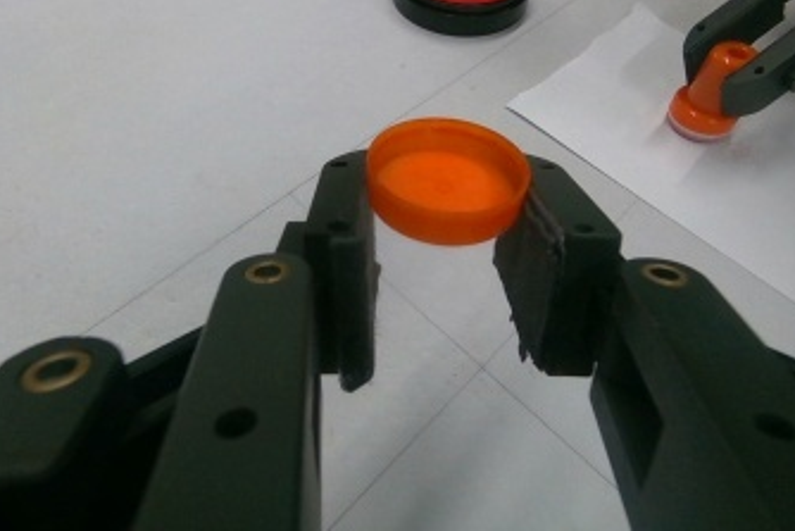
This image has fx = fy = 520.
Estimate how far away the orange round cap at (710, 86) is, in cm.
19.2
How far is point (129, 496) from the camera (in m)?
0.061
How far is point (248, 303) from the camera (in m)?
0.071
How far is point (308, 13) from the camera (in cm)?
25.1
